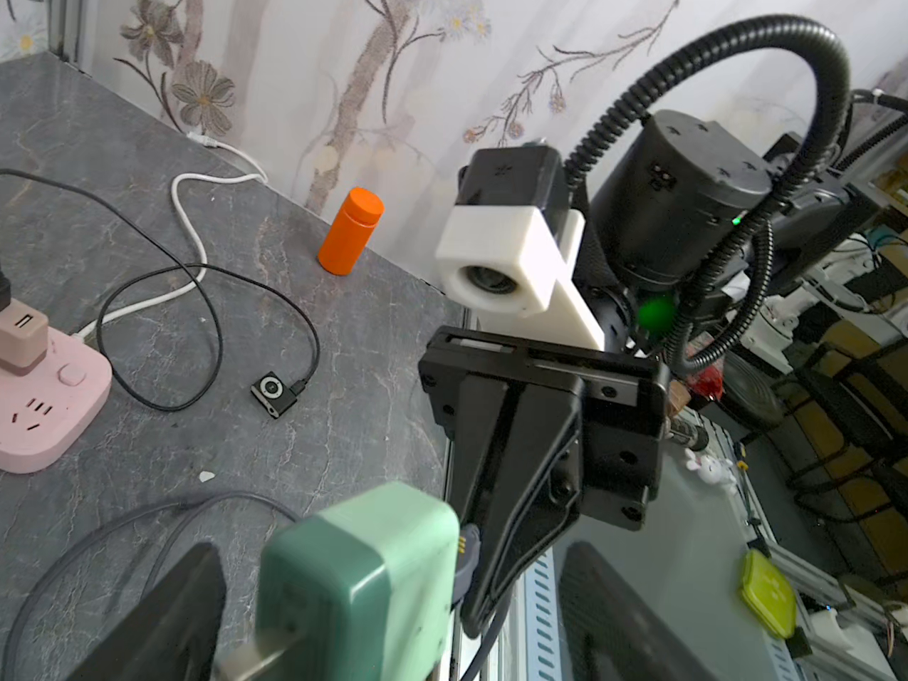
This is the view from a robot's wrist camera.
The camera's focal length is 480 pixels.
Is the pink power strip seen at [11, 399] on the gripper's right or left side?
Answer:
left
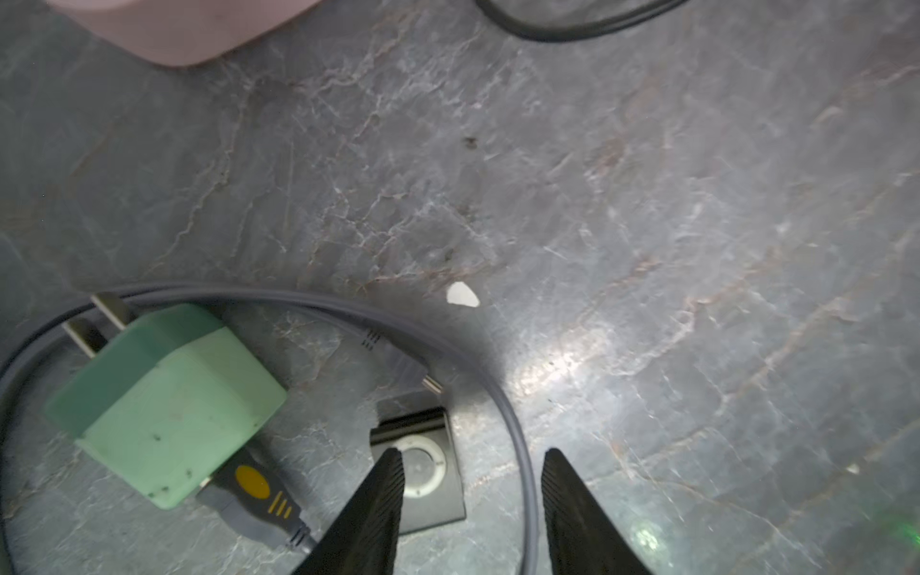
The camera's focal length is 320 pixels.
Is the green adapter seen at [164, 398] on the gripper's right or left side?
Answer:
left
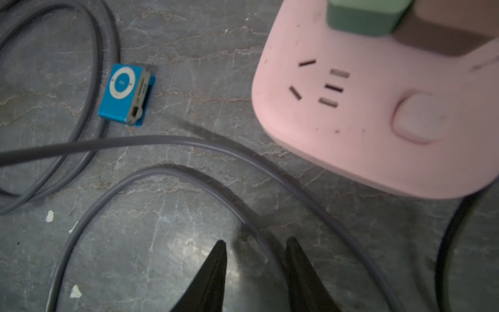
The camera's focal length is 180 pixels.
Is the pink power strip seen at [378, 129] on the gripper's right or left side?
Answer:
right
